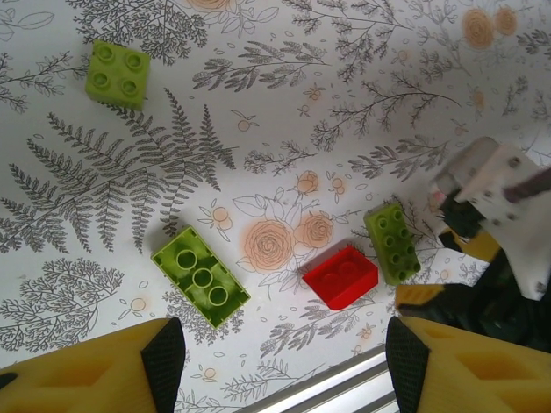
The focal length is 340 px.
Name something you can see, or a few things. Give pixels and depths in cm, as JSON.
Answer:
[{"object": "green four-stud brick", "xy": [118, 75], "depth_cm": 20.5}, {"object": "upturned green brick", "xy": [200, 276], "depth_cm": 22.6}]

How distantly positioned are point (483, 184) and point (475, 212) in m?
0.01

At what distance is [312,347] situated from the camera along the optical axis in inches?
10.67

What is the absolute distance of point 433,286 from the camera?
0.732 feet

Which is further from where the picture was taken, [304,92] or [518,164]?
[304,92]

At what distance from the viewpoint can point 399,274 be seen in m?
0.28

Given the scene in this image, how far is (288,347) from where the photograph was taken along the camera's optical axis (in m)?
0.26

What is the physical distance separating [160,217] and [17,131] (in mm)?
97

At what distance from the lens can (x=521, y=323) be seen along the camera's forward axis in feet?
0.59

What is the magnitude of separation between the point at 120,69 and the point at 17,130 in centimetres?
7.2

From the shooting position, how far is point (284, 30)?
0.856 feet

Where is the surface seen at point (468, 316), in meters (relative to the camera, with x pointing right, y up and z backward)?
(0.106, -0.060, -0.185)

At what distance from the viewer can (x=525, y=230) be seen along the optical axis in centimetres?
17.1

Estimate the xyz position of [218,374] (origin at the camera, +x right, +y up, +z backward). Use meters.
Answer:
(-0.041, -0.122, -0.246)

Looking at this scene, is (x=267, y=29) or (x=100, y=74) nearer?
(x=100, y=74)

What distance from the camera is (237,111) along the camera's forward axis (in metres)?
0.25

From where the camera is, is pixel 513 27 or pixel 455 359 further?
pixel 513 27

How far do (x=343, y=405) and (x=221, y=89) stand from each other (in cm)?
27.0
